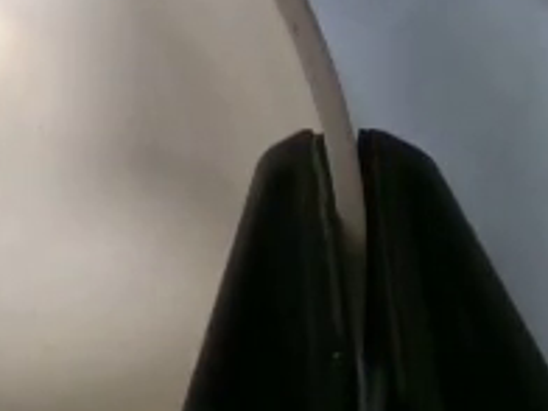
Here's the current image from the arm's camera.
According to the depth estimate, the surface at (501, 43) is 25.1 inches from the camera.
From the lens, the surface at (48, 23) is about 6.8 inches away.
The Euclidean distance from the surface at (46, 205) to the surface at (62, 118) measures 0.7 inches.
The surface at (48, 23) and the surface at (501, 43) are 20.3 inches apart.
